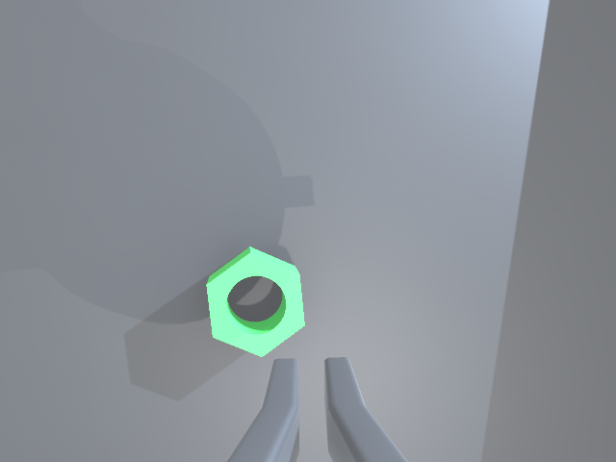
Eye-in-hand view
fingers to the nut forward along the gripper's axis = 5.6 cm.
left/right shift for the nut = 1.5 cm left.
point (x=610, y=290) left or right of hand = Right.
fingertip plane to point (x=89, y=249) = 6.9 cm.
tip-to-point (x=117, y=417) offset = 7.1 cm left, then 5.3 cm down, then 5.4 cm forward.
